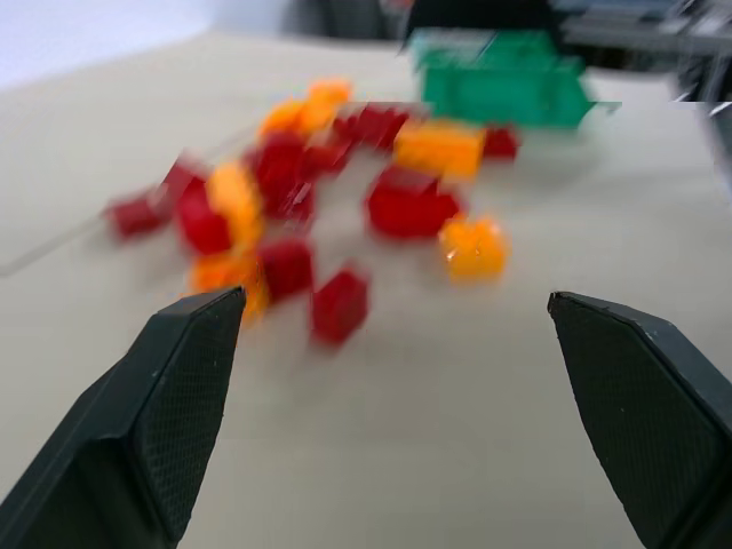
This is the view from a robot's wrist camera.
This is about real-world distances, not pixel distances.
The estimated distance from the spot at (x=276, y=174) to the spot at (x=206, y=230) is 7.7 cm.
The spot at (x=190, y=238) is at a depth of 25.9 cm.
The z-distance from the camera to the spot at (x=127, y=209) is 29.6 cm.
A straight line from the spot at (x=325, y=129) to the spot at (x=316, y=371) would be 28.1 cm long.
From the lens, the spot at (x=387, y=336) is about 22.2 cm away.
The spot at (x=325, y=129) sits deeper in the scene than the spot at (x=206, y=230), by 16.5 cm.
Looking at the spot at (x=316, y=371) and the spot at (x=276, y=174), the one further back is the spot at (x=276, y=174).
